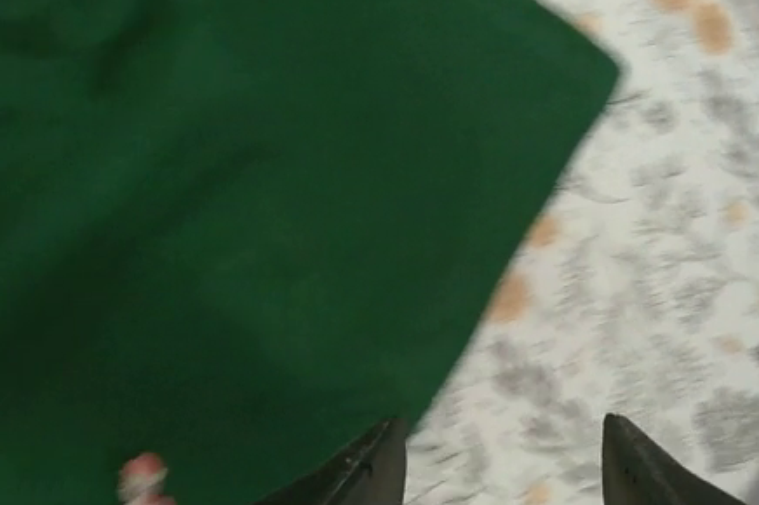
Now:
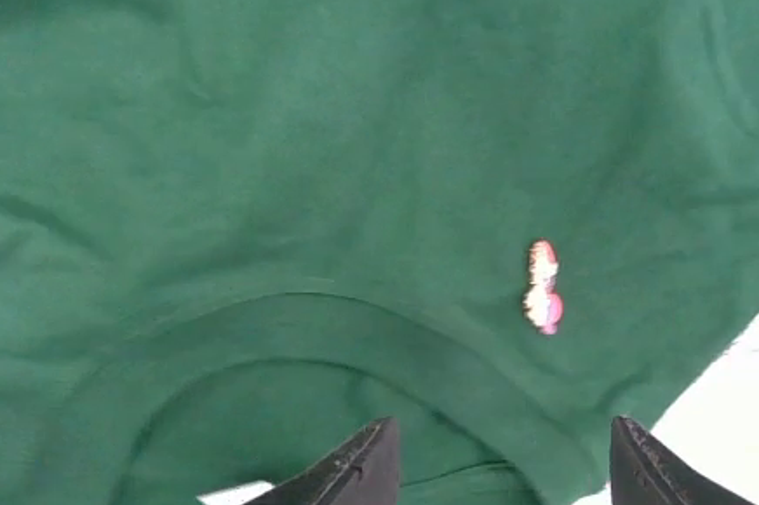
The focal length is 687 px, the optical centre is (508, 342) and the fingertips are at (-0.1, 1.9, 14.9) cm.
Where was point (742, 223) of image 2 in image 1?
[342, 422]
